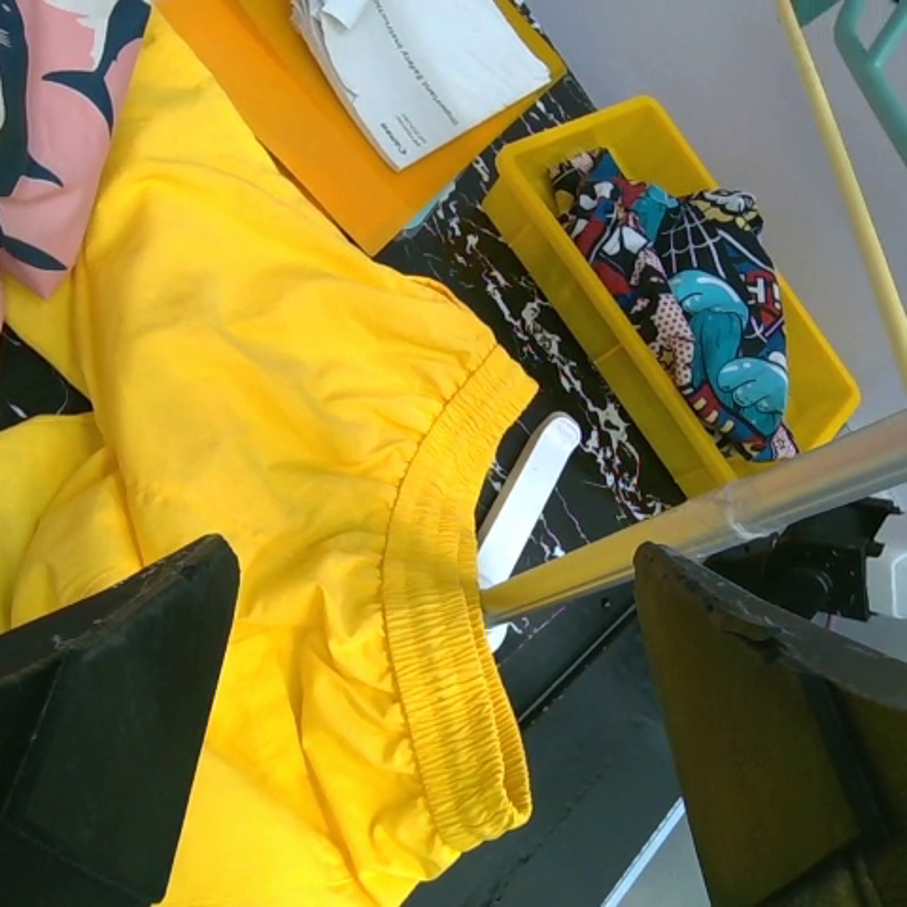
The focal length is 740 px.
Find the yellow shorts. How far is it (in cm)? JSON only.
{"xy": [305, 405], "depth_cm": 46.2}
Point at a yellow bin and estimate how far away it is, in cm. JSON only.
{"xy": [637, 131], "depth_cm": 72.5}
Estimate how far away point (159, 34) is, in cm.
49.0
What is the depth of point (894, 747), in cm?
6.7
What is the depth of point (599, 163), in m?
0.713
